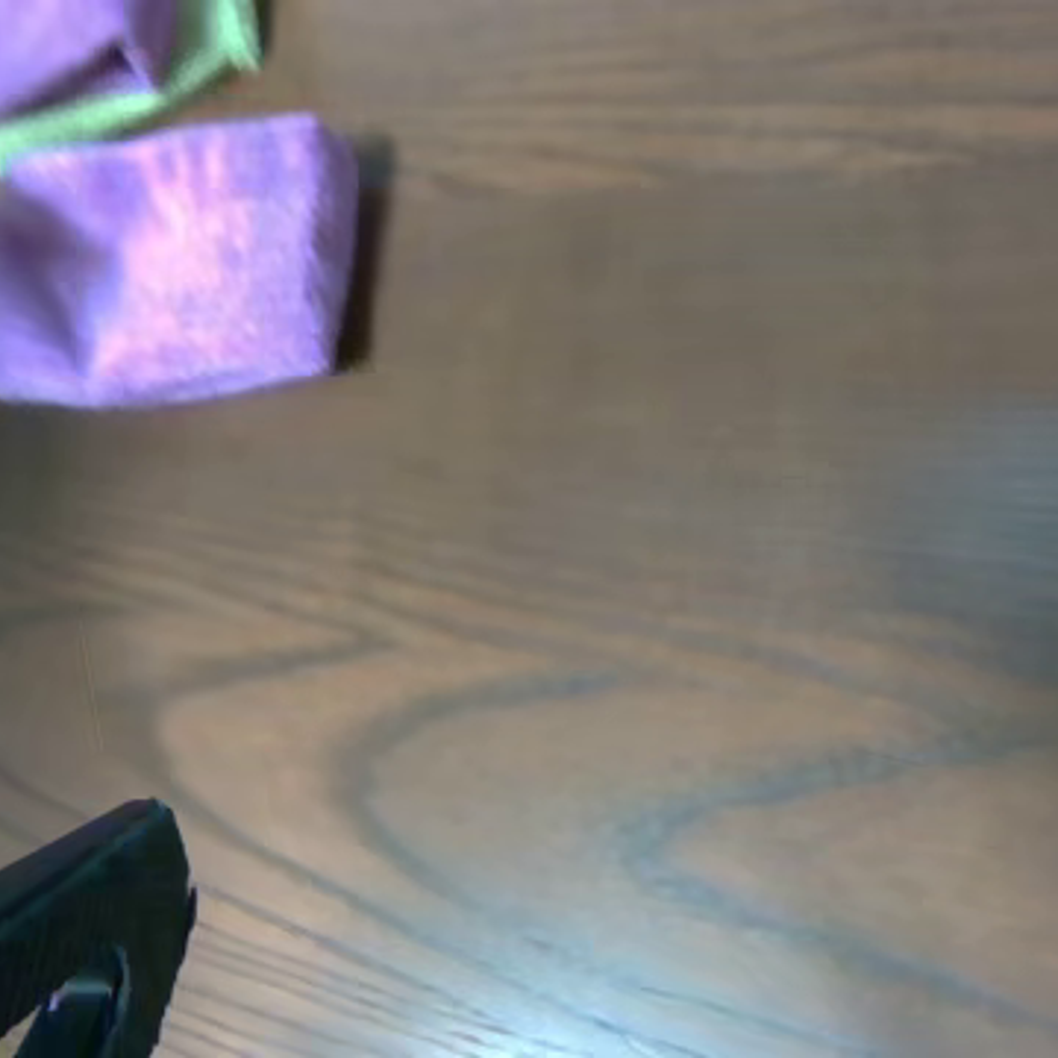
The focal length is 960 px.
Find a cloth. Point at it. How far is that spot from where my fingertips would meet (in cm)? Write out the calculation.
Where the fingertips would meet: at (630, 874), depth ≈ 9.5 cm
Cloth: at (154, 283), depth ≈ 36.5 cm
Ahead = object depth - fingertip depth = 36.5 - 9.5 = 27.0 cm
Right of the fingertips ≈ -18.4 cm
Down from the fingertips ≈ -12.8 cm
Distance = √(ahead² + right² + down²) = √(27.0² + (-18.4)² + (-12.8)²) = 35.1 cm
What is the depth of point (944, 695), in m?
0.247
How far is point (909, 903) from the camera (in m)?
0.232
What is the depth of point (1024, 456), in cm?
26.3
